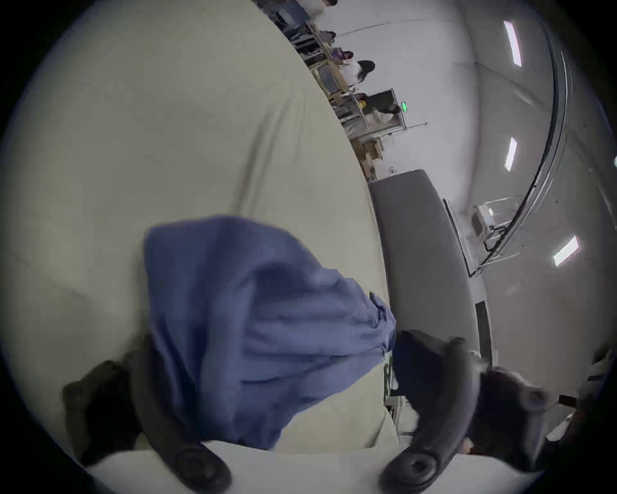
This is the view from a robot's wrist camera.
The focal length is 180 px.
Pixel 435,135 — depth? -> 192.0 inches.
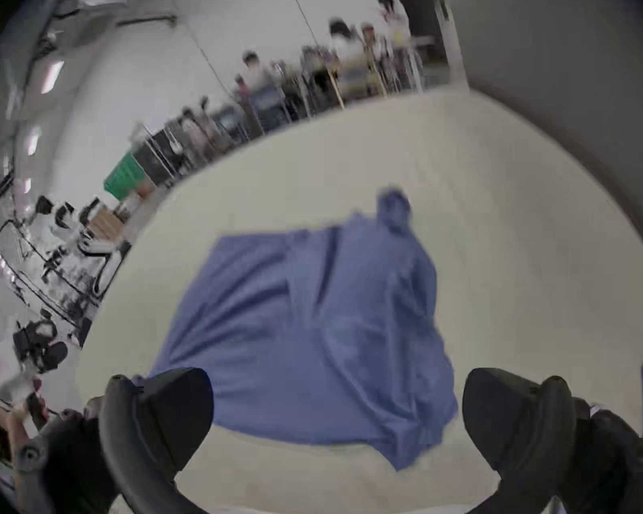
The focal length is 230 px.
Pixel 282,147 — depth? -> 37.7 inches.
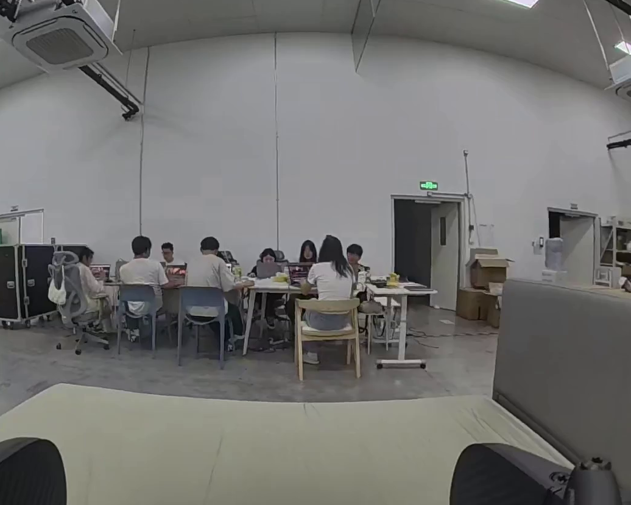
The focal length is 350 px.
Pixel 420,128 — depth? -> 250.7 inches.
